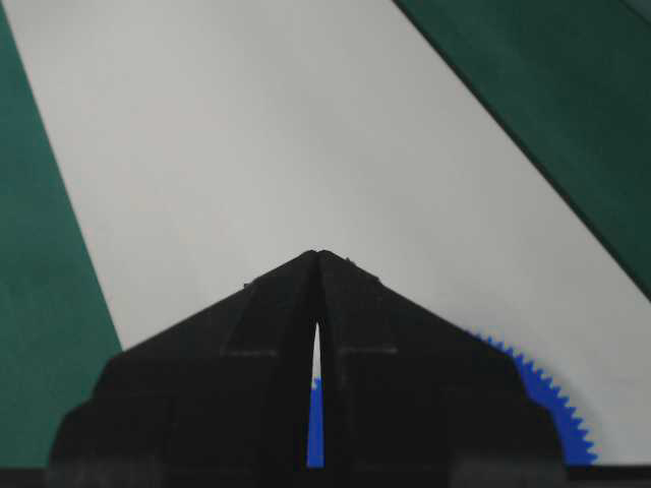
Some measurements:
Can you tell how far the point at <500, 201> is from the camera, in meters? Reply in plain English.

The camera sees the point at <500, 201> at a depth of 0.325 m.

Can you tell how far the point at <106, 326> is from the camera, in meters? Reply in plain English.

The camera sees the point at <106, 326> at a depth of 0.332 m.

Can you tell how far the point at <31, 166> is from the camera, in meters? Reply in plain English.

The camera sees the point at <31, 166> at a depth of 0.390 m.

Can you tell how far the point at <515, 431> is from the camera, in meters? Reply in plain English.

The camera sees the point at <515, 431> at a depth of 0.072 m.

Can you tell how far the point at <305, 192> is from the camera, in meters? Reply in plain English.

The camera sees the point at <305, 192> at a depth of 0.346 m.

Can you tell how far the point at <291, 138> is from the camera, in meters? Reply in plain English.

The camera sees the point at <291, 138> at a depth of 0.365 m.

